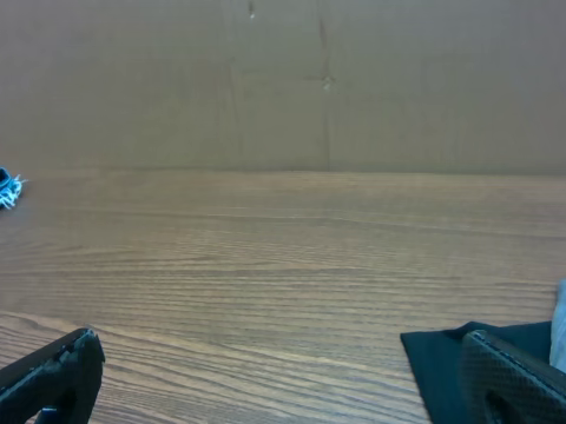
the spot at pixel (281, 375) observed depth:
297 mm
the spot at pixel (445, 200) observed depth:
518 mm
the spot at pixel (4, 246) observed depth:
507 mm
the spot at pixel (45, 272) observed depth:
446 mm
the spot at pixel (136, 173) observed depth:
699 mm
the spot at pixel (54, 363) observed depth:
76 mm
